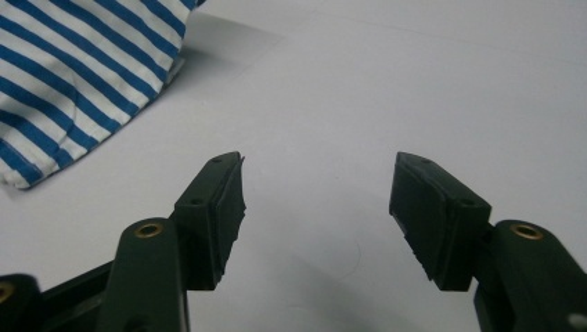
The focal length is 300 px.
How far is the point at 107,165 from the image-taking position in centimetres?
18.2

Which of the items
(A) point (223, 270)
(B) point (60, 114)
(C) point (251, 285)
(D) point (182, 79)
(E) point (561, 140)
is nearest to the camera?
(A) point (223, 270)

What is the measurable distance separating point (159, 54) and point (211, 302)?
180 mm

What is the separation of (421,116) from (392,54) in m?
0.08

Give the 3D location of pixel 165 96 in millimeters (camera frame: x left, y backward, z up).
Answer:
(95, -224, 52)

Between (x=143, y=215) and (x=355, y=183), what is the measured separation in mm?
113

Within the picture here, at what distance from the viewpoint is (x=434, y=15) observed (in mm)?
280

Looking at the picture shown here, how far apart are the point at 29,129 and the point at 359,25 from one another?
0.874 feet

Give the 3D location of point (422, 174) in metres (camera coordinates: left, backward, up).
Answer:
(-0.036, -0.084, -0.003)

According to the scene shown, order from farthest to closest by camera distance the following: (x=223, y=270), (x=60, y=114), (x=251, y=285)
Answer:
1. (x=60, y=114)
2. (x=251, y=285)
3. (x=223, y=270)

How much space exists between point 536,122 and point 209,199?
8.03 inches

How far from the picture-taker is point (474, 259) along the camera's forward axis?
0.238 feet

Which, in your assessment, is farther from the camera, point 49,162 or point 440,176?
point 49,162

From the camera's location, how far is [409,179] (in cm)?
8.9

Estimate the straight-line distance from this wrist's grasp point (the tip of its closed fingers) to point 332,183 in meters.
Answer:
0.05

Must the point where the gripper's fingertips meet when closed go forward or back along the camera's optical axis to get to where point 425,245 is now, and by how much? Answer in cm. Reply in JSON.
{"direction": "back", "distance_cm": 3.1}

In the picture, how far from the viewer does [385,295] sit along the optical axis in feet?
0.41

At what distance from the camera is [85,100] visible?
0.680 feet

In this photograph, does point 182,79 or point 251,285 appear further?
point 182,79

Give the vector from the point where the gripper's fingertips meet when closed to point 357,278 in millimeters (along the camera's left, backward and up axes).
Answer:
(-19, -18, -43)

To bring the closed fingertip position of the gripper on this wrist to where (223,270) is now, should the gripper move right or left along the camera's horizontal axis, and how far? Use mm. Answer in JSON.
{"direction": "left", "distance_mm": 27}

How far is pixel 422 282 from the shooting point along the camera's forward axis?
12.7 centimetres

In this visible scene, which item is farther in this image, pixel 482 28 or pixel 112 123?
pixel 482 28

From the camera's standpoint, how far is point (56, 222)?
0.16m

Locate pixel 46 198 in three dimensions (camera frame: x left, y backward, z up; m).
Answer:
(0.140, -0.170, -0.019)

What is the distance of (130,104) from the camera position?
216mm

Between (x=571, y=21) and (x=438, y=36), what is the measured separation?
11.1 centimetres
